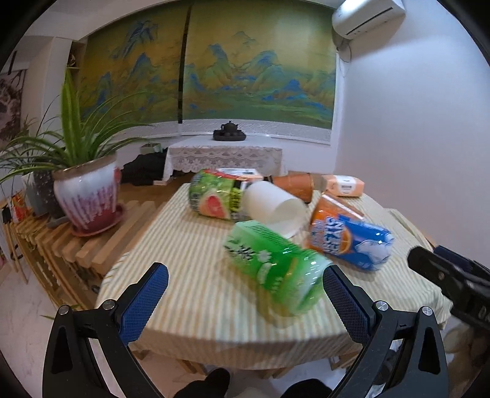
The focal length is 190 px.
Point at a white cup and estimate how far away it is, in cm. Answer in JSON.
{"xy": [268, 203], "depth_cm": 27.7}
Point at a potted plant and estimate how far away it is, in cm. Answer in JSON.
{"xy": [92, 181], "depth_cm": 24.6}
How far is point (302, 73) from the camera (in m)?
1.38
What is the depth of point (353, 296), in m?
0.07
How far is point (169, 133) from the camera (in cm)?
164.9
